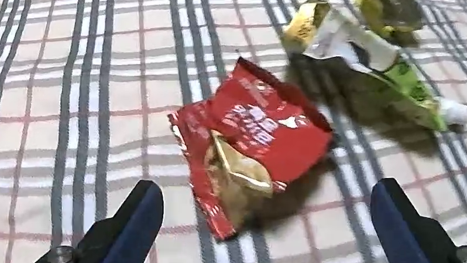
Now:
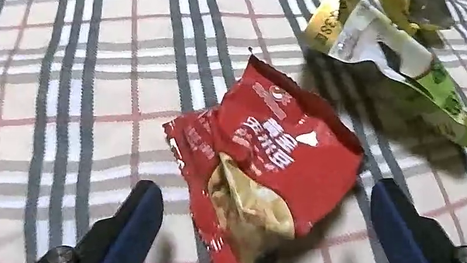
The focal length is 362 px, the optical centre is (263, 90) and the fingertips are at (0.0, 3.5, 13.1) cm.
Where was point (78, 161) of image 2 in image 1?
[97, 148]
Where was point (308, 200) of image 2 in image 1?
[285, 168]
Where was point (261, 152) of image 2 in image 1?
[247, 131]
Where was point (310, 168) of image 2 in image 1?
[288, 144]
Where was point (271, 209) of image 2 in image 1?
[253, 173]
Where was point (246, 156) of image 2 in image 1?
[233, 134]
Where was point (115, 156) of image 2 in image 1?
[128, 142]
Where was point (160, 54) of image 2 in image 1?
[165, 60]
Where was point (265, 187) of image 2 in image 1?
[249, 157]
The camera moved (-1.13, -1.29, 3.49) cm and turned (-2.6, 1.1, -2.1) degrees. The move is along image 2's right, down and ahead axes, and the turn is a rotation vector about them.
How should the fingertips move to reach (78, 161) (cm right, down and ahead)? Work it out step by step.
Same point in image 1: (97, 148)
Lens distortion: too large to triangulate
Depth by eye ≈ 15.0 cm
Right of the camera ≈ -8.6 cm
Down from the camera ≈ 3.3 cm
From the fingertips = (right, down, depth) - fingertips = (-8.6, 3.3, 15.0) - (0.0, 3.5, 13.1) = (-8.6, -0.2, 1.9) cm
Between the fingers? no
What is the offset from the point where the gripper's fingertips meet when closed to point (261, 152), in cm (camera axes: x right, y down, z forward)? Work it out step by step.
Same point in image 1: (247, 131)
Lens distortion: small
With the camera's turn undone = (247, 131) rotated by (2.6, -1.1, 2.1) degrees = (239, 114)
Disparity in y = 114 - 152 = -38 px
Pixels from centre = 114 - 90 = 24 px
Depth = (focal length * move down - pixels from centre * move ahead) / disparity = (362 * (-1.29) - 24 * 3.49) / (-38) = (-466.98 - 83.76) / (-38) = -550.74 / (-38) = 14.5 cm
Right of the camera = (x - centre x) * depth / focal length = (261 - 263) * 14.5 / 362 = -0.1 cm
Down from the camera = (y - centre y) * depth / focal length = (152 - 90) * 14.5 / 362 = 2.5 cm
From the fingertips = (right, down, depth) - fingertips = (-0.1, 2.5, 14.5) - (0.0, 3.5, 13.1) = (-0.1, -1.0, 1.4) cm
Between the fingers? no
